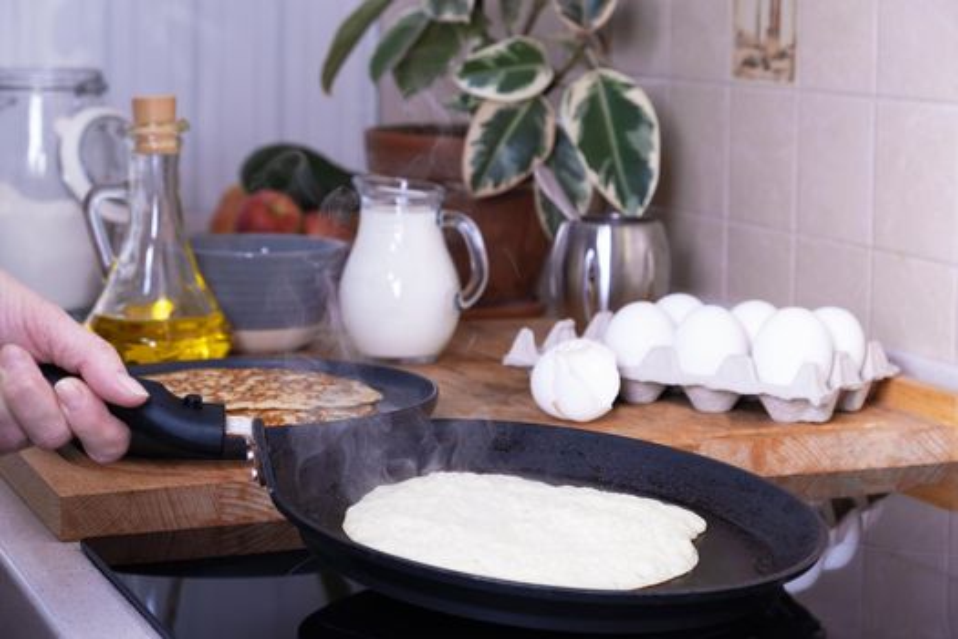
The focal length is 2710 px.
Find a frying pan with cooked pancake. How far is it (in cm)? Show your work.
Location: (296, 387)
Endpoints: (132, 369), (435, 395)
Size in the image = √((435 - 132)² + (395 - 369)²) = 304 px
Actual size ≈ 21.4 cm
Distance from the camera = focal length · actual size / size in the image = 2710 · 21.4 / 304 = 190.8 cm
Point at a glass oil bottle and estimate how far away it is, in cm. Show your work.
Location: (154, 254)
Endpoints: (141, 97), (161, 360)
Size in the image = √((161 - 141)² + (360 - 97)²) = 264 px
Actual size ≈ 20.0 cm
Distance from the camera = focal length · actual size / size in the image = 2710 · 20.0 / 264 = 205.3 cm
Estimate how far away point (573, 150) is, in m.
2.265
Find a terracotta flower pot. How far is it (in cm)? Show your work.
Location: (488, 212)
Endpoints: (396, 126), (542, 307)
Size in the image = √((542 - 396)² + (307 - 126)²) = 233 px
Actual size ≈ 19.9 cm
Distance from the camera = focal length · actual size / size in the image = 2710 · 19.9 / 233 = 231.5 cm
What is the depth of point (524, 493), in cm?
165.6
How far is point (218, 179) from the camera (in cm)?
283.5
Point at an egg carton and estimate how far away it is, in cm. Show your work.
Location: (728, 378)
Endpoints: (510, 353), (893, 375)
Size in the image = √((893 - 510)² + (375 - 353)²) = 384 px
Actual size ≈ 27.1 cm
Distance from the camera = focal length · actual size / size in the image = 2710 · 27.1 / 384 = 191.3 cm
